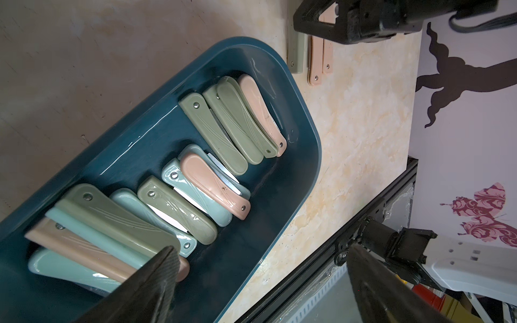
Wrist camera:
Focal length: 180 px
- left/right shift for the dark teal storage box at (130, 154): left by 11 cm
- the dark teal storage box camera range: 16 cm
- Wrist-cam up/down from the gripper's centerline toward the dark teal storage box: up
